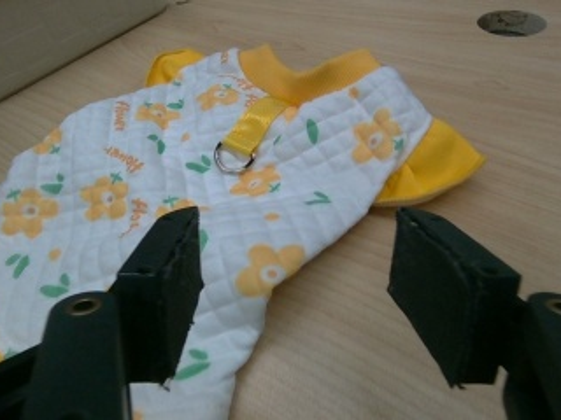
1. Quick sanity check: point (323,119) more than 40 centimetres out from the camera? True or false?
false
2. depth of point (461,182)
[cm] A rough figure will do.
I'd say 21 centimetres.
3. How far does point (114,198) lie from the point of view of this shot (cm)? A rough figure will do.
That's 20 centimetres.
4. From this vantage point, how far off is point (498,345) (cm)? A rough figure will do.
That's 7 centimetres.
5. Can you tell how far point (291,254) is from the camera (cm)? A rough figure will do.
The camera is 16 centimetres from point (291,254).
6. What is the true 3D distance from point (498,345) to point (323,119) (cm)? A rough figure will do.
It's about 16 centimetres.
